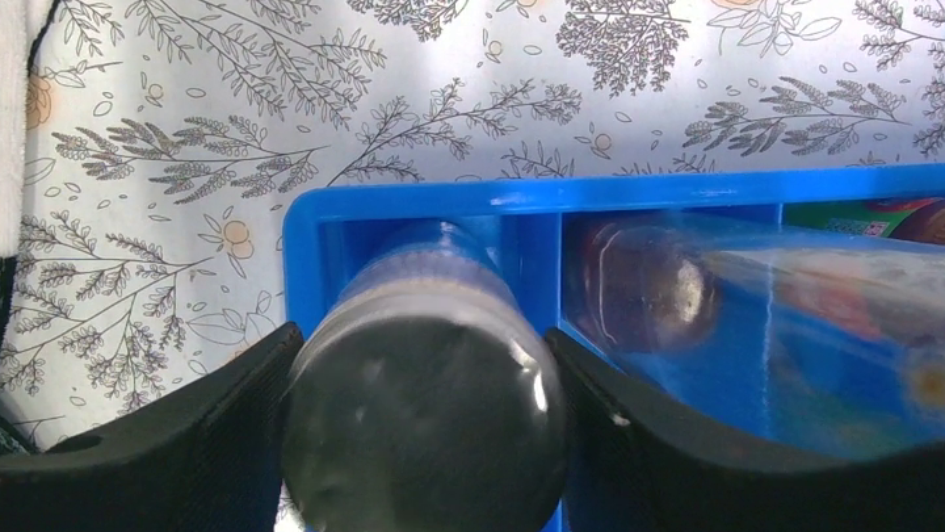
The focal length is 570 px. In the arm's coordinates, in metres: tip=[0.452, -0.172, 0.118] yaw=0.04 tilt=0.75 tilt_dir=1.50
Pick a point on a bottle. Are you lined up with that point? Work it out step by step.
Bottle: at (427, 440)
Going straight down, the gripper lands at: (423, 334)
Error right in the picture: about -0.004 m
Error up in the picture: about -0.005 m
Picture right, in the arm's axes = (cos(yaw), sin(yaw)) = (cos(0.04), sin(0.04)) = (0.999, 0.040)
Picture up, in the arm's axes = (-sin(yaw), cos(yaw)) = (-0.040, 0.999)
Move = error right * picture right + error up * picture up = -0.004 * (0.999, 0.040) + (-0.005) * (-0.040, 0.999) = (-0.004, -0.005) m
Goal = tip + move = (0.452, -0.172) + (-0.004, -0.005) = (0.448, -0.177) m
Distance to move = sqrt((-0.004)^2 + (-0.005)^2) = 0.006 m
Lined up (within 0.02 m)? 0.006 < 0.02, so yes
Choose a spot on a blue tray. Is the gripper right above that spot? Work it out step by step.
Blue tray: at (341, 218)
Going straight down, the gripper lands at: (423, 334)
Error right in the picture: about -0.022 m
Error up in the picture: about 0.029 m
Picture right, in the arm's axes = (cos(yaw), sin(yaw)) = (cos(0.04), sin(0.04)) = (0.999, 0.040)
Picture up, in the arm's axes = (-sin(yaw), cos(yaw)) = (-0.040, 0.999)
Move = error right * picture right + error up * picture up = -0.022 * (0.999, 0.040) + 0.029 * (-0.040, 0.999) = (-0.023, 0.028) m
Goal = tip + move = (0.452, -0.172) + (-0.023, 0.028) = (0.429, -0.144) m
Distance to move = sqrt((-0.023)^2 + 0.028^2) = 0.036 m
Lined up (within 0.02 m)? 0.036 >= 0.02, so no
